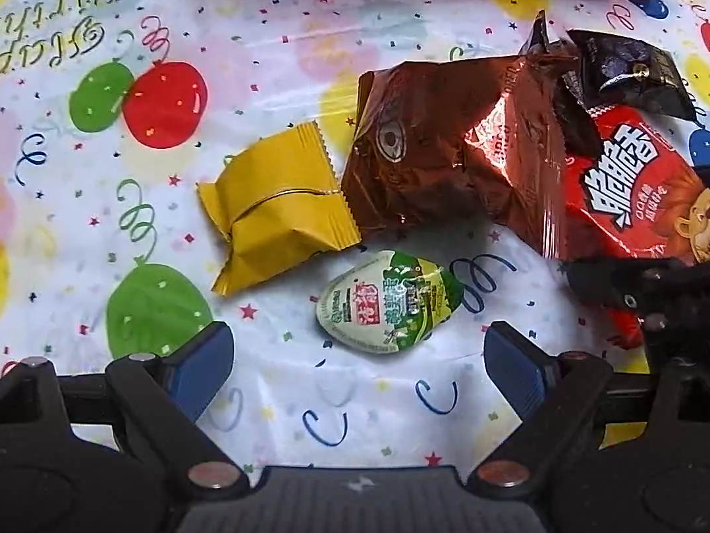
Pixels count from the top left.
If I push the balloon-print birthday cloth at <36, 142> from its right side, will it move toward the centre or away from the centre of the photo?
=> away from the centre
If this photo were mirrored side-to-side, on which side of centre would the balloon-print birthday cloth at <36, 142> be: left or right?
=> right
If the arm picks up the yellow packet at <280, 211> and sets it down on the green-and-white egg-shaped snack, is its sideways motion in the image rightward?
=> yes
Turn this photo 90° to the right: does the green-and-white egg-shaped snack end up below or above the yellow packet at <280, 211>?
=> below
